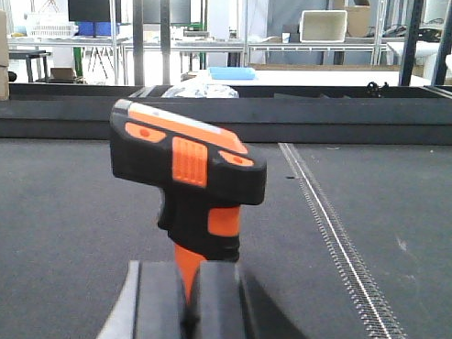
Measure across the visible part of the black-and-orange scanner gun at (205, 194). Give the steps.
Actual size ≈ 10.8 cm
Opposite edges: (154, 108), (238, 249)
Size in the image = √((238 - 154)² + (249 - 108)²) = 164 px
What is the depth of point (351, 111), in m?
0.870
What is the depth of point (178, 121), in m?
0.283
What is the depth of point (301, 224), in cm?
54.7
